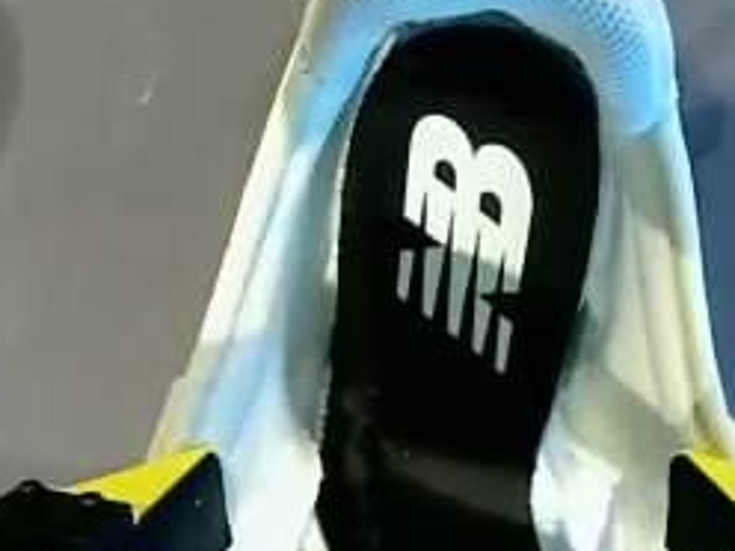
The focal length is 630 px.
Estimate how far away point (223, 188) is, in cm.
18.1
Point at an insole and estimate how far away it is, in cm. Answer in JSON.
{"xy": [499, 232], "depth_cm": 13.9}
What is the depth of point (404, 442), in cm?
15.0
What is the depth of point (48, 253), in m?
0.183
